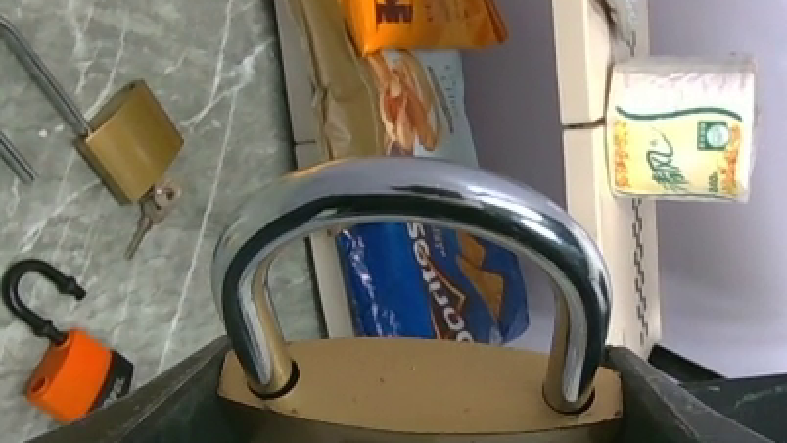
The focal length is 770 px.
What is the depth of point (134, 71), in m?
0.44
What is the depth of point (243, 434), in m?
0.13
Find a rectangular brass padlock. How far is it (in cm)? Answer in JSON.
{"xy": [134, 144], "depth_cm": 42.3}
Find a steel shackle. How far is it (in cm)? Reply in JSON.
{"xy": [341, 193], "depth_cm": 9.2}
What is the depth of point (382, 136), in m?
0.58
